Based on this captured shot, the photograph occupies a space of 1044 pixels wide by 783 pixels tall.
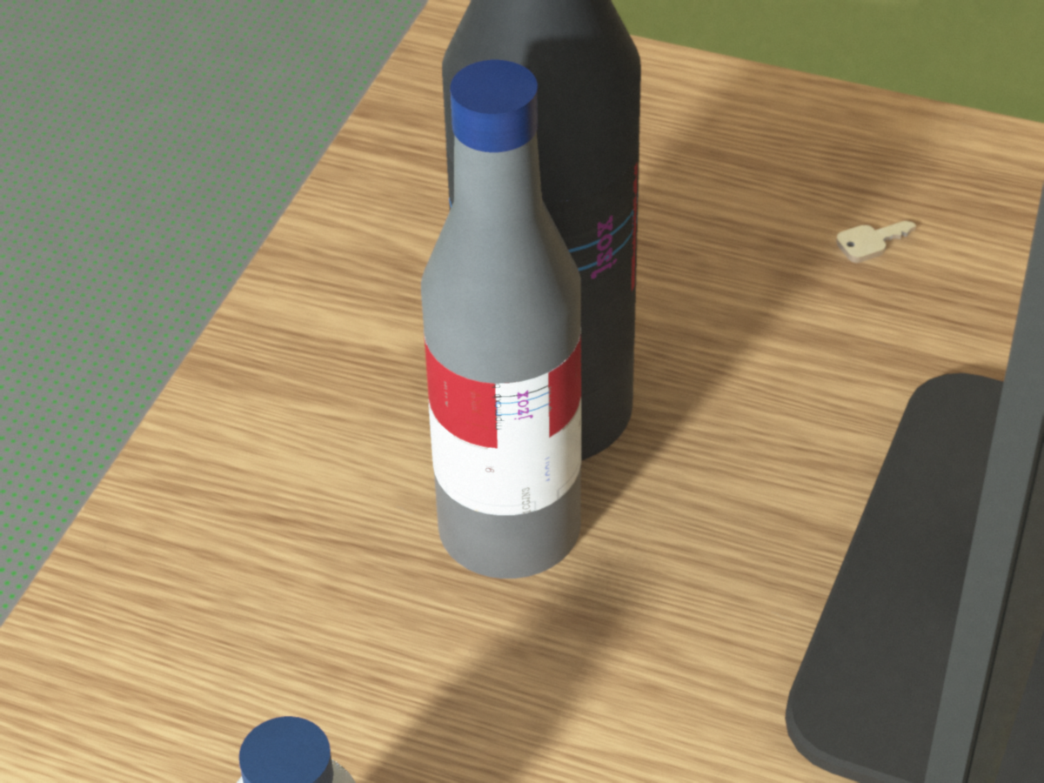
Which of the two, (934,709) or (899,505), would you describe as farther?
(899,505)

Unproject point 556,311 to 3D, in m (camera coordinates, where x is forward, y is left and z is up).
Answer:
(0.808, -0.013, 0.029)

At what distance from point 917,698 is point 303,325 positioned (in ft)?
1.098

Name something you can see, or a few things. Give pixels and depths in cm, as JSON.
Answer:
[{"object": "bottle", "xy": [503, 342], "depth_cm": 80.5}]

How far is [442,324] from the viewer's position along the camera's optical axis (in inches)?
31.93

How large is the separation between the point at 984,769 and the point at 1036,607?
5.5 cm

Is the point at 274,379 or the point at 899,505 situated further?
the point at 274,379

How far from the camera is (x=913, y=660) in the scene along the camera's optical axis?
2.815 ft

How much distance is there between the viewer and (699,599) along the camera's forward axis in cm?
89.4

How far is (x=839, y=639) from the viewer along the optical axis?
2.841ft

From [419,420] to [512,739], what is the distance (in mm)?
174

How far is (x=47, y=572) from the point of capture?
91.0 centimetres

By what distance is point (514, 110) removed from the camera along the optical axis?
749mm

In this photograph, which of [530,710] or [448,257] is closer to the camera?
[448,257]

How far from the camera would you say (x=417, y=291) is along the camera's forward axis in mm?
1023

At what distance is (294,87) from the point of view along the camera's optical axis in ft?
7.533

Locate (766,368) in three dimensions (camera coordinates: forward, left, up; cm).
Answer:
(98.4, -10.9, 1.0)

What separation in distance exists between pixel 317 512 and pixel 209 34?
1.517 m
